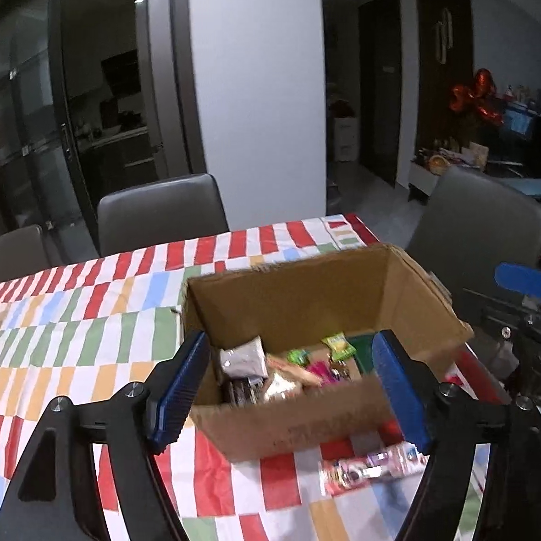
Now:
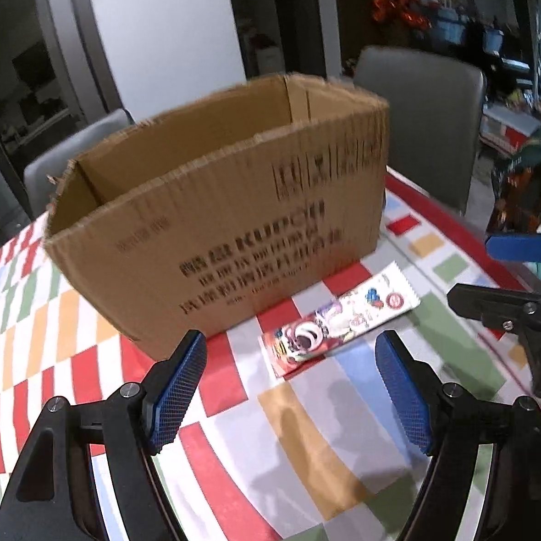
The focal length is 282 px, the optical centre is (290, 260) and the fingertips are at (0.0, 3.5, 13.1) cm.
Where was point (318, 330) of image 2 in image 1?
[366, 469]
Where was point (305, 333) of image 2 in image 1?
[356, 469]
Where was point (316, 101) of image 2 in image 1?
[412, 291]
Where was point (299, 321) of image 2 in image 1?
[353, 458]
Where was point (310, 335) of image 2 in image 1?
[359, 471]
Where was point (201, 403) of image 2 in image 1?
[262, 499]
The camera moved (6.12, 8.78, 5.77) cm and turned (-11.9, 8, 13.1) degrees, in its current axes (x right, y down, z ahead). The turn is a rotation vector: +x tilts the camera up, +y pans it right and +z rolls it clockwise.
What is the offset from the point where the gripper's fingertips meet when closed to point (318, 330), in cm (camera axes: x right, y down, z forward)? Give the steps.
In image 1: (366, 469)
Lens distortion: too large to triangulate
Estimated depth ≈ 20.7 cm
Right of the camera = (x - centre x) × depth / focal length = (318 - 290) × 20.7 / 282 = 2.1 cm
Down from the camera = (y - centre y) × depth / focal length = (330 - 260) × 20.7 / 282 = 5.1 cm
From the fingertips = (right, down, depth) - fingertips = (2.1, 5.1, 20.7) - (0.0, 3.5, 13.1) = (2.1, 1.6, 7.6) cm
Between the fingers? no
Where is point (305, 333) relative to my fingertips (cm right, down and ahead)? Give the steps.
In image 1: (356, 469)
Lens distortion: too large to triangulate
Estimated depth ≈ 20.9 cm
Right of the camera = (x - centre x) × depth / focal length = (305 - 290) × 20.9 / 282 = 1.1 cm
Down from the camera = (y - centre y) × depth / focal length = (333 - 260) × 20.9 / 282 = 5.4 cm
From the fingertips = (right, down, depth) - fingertips = (1.1, 5.4, 20.9) - (0.0, 3.5, 13.1) = (1.1, 1.9, 7.8) cm
Between the fingers? no
